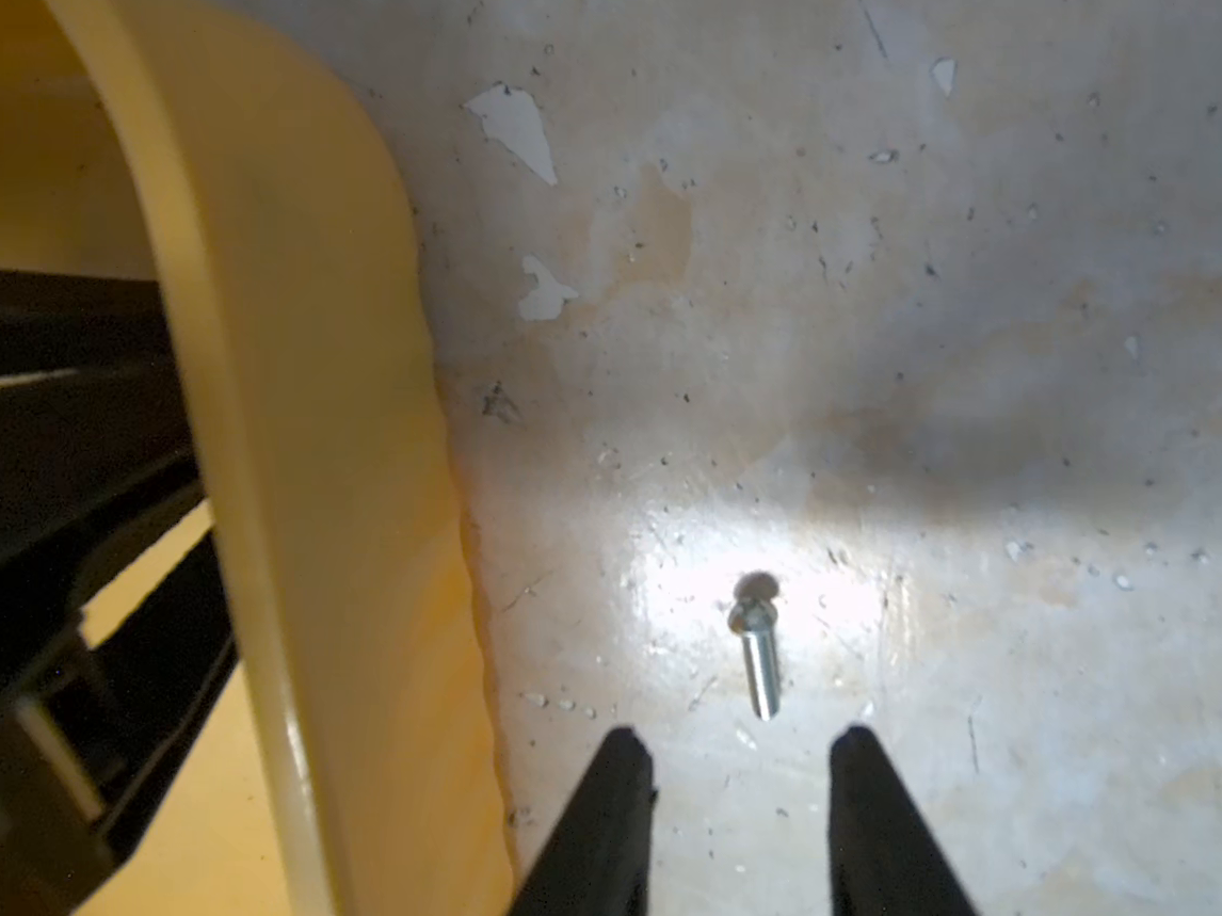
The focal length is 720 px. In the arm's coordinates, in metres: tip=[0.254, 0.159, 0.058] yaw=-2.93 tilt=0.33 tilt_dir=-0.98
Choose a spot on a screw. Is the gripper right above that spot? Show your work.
Screw: pixel (754, 616)
Going straight down, the gripper lands at: (733, 597)
Gap right in the image ≈ 0.004 m
Gap up in the image ≈ -0.004 m
Image right, in the arm's axes = (cos(yaw), sin(yaw)) = (cos(-2.93), sin(-2.93)) = (-0.978, -0.210)
Image up, in the arm's axes = (-sin(yaw), cos(yaw)) = (0.210, -0.978)
Move = gap right × image right + gap up × image up = 0.004 × (-0.978, -0.210) + (-0.004) × (0.210, -0.978) = (-0.005, 0.003) m
New position = tip + move = (0.254, 0.159) + (-0.005, 0.003) = (0.249, 0.162) m
Distance to move = √((-0.005)² + 0.003²) = 0.006 m
Lined up (within 0.02 m)? 0.006 < 0.02, so yes
